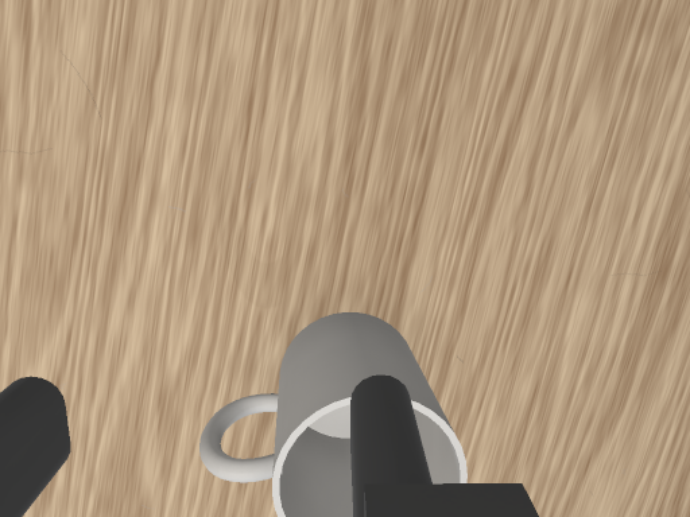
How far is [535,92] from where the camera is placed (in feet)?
1.023

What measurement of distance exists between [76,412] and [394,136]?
242 millimetres

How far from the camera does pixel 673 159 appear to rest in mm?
326

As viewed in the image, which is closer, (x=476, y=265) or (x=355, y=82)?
(x=355, y=82)

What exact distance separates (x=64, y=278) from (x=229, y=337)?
0.096m

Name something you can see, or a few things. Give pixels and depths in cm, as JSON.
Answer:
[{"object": "mug", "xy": [325, 444], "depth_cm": 33.0}]

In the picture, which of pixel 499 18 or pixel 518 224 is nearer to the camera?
pixel 499 18

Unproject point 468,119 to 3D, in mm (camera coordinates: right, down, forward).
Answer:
(68, -77, 312)

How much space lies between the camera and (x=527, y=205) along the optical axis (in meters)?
0.325

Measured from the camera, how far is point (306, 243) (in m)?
0.319

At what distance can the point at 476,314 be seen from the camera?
33.7 centimetres

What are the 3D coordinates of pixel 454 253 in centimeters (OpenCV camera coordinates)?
(6.4, -0.3, 32.8)

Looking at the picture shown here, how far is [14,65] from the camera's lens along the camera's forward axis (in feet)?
0.942

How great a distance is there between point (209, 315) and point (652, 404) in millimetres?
282

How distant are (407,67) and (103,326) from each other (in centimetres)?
22.1

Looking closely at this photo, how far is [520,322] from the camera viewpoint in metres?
0.340

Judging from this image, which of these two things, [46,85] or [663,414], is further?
[663,414]

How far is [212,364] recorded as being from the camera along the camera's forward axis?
330mm
